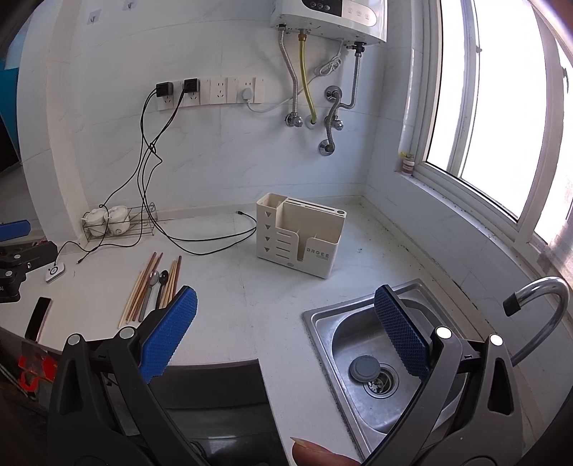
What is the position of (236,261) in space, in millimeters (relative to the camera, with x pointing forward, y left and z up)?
(598, 134, -98)

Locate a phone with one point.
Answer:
(38, 317)

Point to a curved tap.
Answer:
(562, 303)

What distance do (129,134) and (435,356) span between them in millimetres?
842

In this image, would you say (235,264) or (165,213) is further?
(165,213)

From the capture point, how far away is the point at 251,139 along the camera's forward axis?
2.292 feet

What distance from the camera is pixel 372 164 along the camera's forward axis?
33.48 inches

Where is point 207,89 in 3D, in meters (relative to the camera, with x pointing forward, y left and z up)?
(0.556, 0.240, 0.424)

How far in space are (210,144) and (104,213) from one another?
0.47 metres

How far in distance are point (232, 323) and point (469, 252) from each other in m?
0.64

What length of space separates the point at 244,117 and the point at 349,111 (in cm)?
38.8

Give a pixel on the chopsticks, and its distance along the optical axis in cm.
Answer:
(143, 287), 47.6 cm

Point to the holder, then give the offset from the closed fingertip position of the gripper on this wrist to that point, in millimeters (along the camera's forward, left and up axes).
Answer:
(299, 235), offset (444, -38, 14)

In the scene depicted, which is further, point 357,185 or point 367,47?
point 357,185

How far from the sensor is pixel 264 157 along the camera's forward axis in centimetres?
74.6

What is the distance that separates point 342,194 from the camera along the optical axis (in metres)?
0.92

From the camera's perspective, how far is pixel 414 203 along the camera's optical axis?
65.7cm

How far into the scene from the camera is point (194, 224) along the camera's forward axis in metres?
0.74

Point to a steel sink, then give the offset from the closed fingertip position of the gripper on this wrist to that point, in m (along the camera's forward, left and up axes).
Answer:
[362,355], offset (0.380, -0.215, -0.322)

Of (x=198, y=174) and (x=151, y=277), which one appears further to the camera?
(x=198, y=174)

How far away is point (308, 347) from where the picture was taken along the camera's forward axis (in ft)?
1.30

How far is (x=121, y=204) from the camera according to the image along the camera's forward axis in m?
0.67
